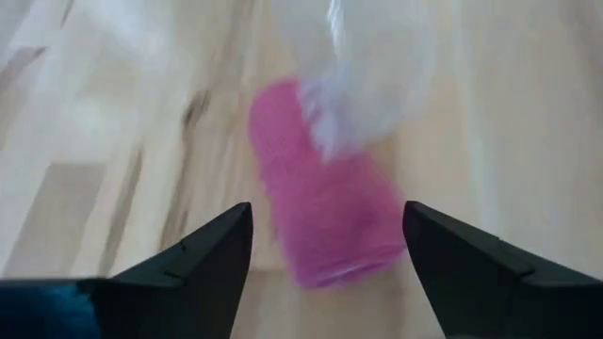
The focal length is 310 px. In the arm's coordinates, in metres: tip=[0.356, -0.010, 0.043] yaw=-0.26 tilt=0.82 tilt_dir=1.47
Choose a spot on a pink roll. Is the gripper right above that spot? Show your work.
Pink roll: pixel (335, 201)
Spot straight below the gripper: (336, 240)
Offset right in the image: about 0.001 m
Offset up in the image: about 0.019 m
Image right, in the arm's axes = (cos(yaw), sin(yaw)) = (cos(-0.26), sin(-0.26)) = (0.966, -0.257)
Image up, in the arm's axes = (-sin(yaw), cos(yaw)) = (0.257, 0.966)
Move = offset right * image right + offset up * image up = 0.001 * (0.966, -0.257) + 0.019 * (0.257, 0.966) = (0.006, 0.018) m
Target = tip + move = (0.356, -0.010) + (0.006, 0.018) = (0.362, 0.008) m
Length of the move = sqrt(0.006^2 + 0.018^2) = 0.019 m
Lined up (within 0.02 m)? 0.019 < 0.02, so yes
